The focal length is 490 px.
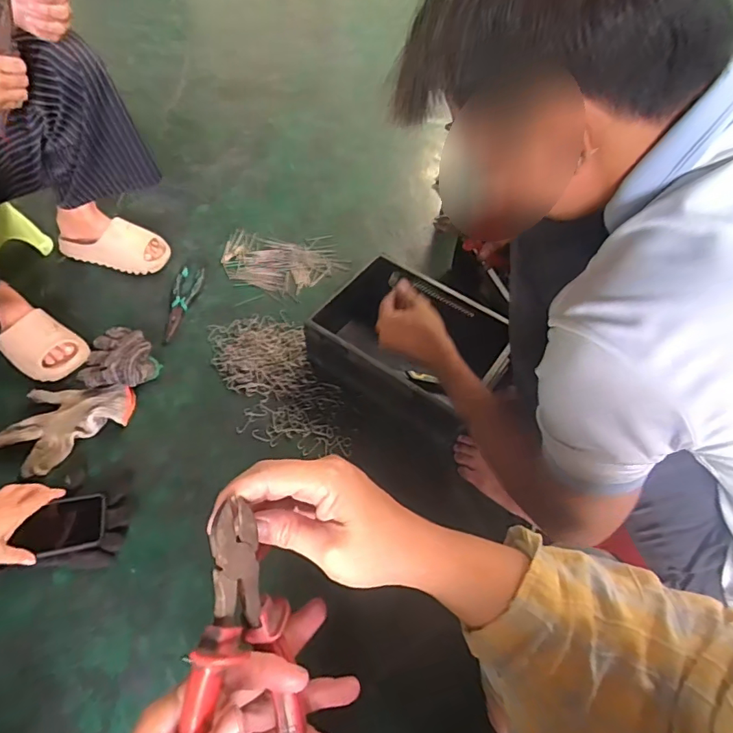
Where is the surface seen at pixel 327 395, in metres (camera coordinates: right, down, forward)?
(-0.073, 0.055, 0.942)

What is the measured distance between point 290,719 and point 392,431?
65.3cm

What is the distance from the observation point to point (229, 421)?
890 mm

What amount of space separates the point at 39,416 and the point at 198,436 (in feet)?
0.89

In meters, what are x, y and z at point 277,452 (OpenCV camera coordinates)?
(-0.157, 0.152, 0.873)

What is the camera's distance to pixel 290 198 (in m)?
1.28

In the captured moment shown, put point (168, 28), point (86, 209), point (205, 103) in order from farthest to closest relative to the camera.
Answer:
1. point (168, 28)
2. point (205, 103)
3. point (86, 209)

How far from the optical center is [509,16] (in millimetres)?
309

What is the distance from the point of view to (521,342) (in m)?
0.60

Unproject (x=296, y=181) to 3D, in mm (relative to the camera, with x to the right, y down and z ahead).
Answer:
(-189, -496, 1326)

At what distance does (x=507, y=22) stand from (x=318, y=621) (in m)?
0.38

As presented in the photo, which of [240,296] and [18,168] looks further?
[240,296]

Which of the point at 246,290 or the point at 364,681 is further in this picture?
the point at 246,290

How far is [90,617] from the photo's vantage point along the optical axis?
684 mm

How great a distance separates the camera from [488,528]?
2.635 ft

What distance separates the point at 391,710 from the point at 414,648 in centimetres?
7.8

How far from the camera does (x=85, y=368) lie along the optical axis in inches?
36.46

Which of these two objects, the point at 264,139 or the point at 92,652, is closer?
the point at 92,652

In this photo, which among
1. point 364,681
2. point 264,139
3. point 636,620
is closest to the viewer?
point 636,620

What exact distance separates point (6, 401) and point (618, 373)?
950mm

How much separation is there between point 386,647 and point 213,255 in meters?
0.90

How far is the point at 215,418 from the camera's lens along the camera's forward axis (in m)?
0.89

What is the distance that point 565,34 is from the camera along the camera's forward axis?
1.000ft
